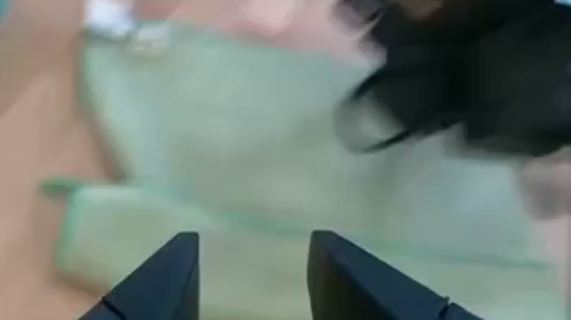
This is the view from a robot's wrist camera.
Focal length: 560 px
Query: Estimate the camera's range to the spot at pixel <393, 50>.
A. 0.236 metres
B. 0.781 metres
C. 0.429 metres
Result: C. 0.429 metres
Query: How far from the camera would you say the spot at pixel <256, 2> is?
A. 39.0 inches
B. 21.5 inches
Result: B. 21.5 inches
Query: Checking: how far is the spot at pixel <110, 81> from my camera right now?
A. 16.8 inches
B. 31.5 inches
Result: A. 16.8 inches
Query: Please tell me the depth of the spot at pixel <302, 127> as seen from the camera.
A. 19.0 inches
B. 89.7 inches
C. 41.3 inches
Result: A. 19.0 inches
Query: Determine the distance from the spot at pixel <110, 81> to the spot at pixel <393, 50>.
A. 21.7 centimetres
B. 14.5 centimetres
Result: A. 21.7 centimetres
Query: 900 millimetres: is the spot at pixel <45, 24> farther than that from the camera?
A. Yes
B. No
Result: B. No
